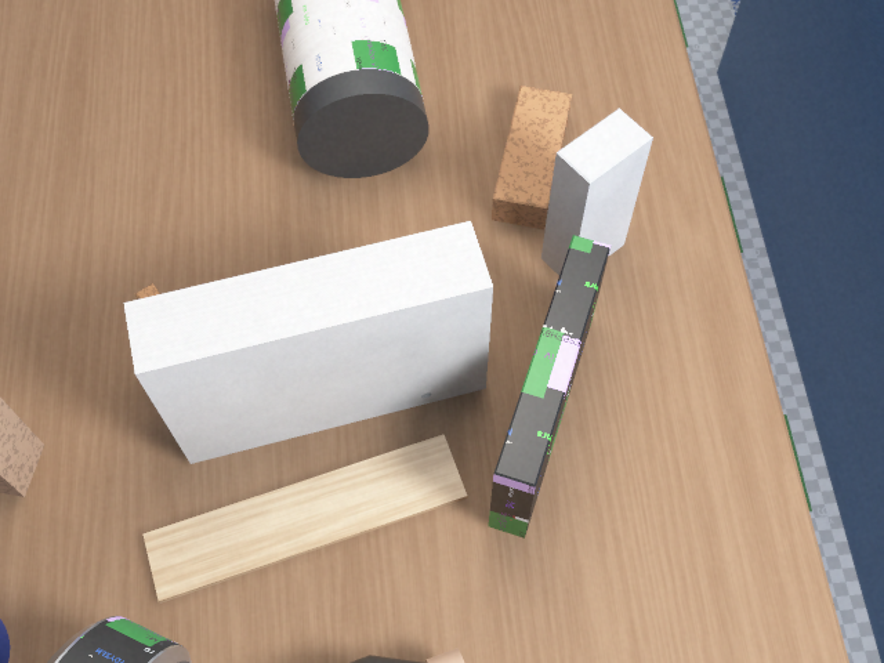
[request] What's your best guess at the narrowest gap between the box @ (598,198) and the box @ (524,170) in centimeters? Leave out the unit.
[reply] 1.1
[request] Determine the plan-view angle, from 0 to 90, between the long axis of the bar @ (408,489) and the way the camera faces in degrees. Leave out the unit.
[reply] 71
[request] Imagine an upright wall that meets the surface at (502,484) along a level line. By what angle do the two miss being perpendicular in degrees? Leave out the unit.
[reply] 89
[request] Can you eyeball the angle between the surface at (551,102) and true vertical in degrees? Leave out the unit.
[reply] 90
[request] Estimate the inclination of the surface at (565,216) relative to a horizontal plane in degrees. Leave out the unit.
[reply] 90
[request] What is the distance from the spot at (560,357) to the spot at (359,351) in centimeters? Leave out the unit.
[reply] 8.1
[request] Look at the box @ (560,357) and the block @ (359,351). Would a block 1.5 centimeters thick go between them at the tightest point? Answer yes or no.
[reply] yes
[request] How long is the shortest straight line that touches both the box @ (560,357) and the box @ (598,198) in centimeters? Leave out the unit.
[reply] 1.5
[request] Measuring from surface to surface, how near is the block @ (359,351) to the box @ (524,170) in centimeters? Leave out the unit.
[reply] 6.4
